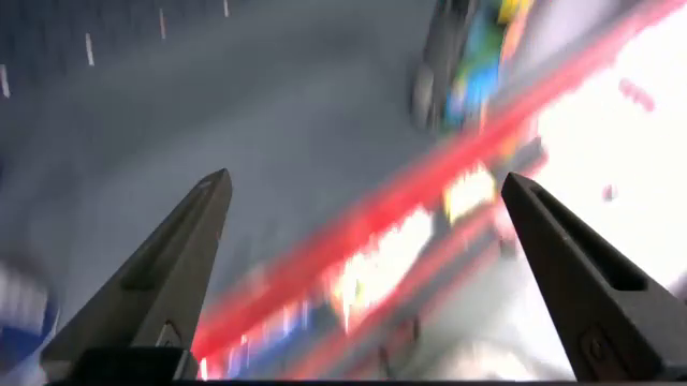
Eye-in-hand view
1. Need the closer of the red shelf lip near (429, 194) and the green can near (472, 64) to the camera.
The green can
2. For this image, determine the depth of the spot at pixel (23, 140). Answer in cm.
30.1 cm
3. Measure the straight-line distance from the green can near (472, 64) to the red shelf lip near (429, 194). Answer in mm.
108 mm
